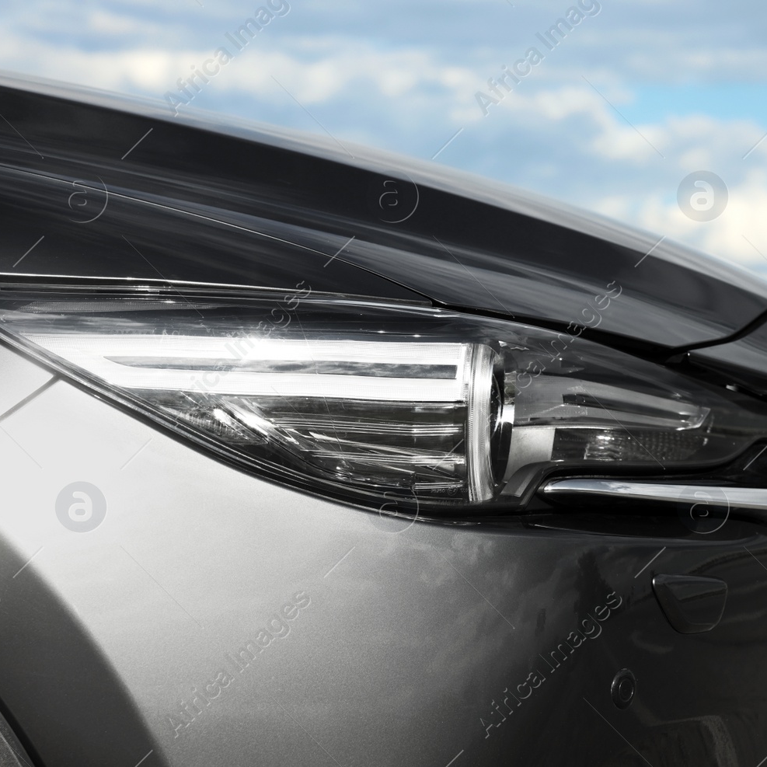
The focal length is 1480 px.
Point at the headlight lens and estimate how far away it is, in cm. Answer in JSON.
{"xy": [374, 387], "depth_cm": 92.2}
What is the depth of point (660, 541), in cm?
96.0
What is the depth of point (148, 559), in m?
0.871
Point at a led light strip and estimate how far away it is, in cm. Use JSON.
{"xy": [263, 356], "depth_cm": 92.0}
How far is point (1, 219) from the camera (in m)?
0.939
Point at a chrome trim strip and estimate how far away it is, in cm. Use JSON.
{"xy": [732, 496], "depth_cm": 101.6}
